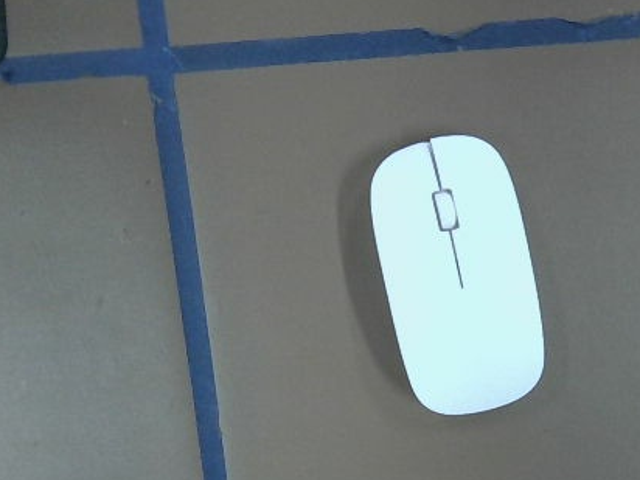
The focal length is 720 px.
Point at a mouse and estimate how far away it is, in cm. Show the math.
Pixel: (449, 236)
Edges: (429, 138), (486, 410)
Span in pixels = sqrt((486 - 429)^2 + (410 - 138)^2) = 278 px
Real span ≈ 11.3 cm
Distance from the camera = focal length * real span / span in pixels = 720 * 11.3 / 278 = 29.3 cm
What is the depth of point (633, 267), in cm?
30.5
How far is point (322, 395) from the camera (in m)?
0.31
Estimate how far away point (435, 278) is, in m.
0.28
